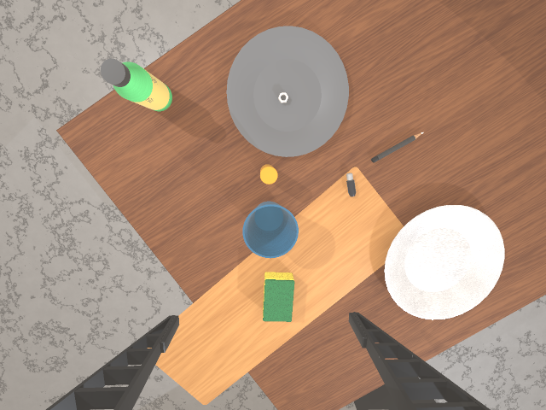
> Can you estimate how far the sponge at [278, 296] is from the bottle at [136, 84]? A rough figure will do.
426 mm
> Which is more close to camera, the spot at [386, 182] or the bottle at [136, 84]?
The bottle at [136, 84]
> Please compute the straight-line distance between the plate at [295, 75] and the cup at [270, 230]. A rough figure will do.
291 mm
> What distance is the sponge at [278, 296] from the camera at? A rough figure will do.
503 mm
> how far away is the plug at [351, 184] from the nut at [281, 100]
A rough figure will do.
204 mm
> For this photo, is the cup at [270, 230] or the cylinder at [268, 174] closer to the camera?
The cylinder
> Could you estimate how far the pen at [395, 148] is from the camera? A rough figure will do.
485 mm
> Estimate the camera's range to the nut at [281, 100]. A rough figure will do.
456 mm
